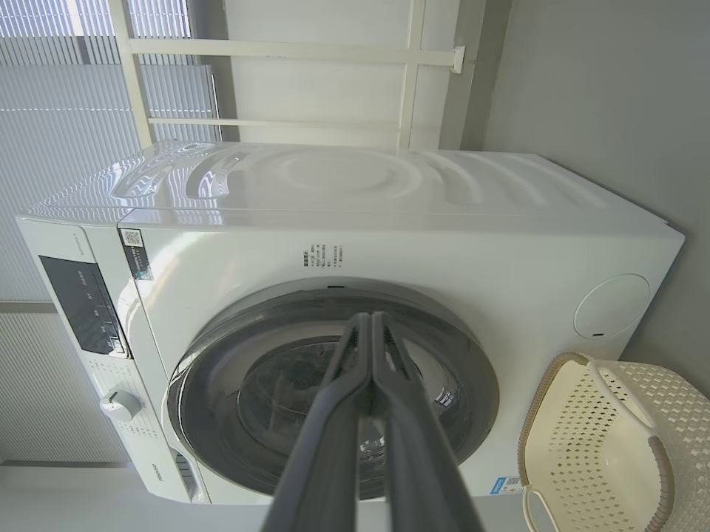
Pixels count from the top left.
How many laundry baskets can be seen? There is one laundry basket.
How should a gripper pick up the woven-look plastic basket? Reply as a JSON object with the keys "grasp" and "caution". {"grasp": "Close the fingers on the rim or a handle and lift slowly", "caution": "Avoid squeezing hard, as the thin plastic sides may bend"}
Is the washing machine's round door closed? Yes, it's closed.
Distance from camera: which is greater, the dial located at (120,406) or the spot at pixel (269,283)? That would be the dial located at (120,406).
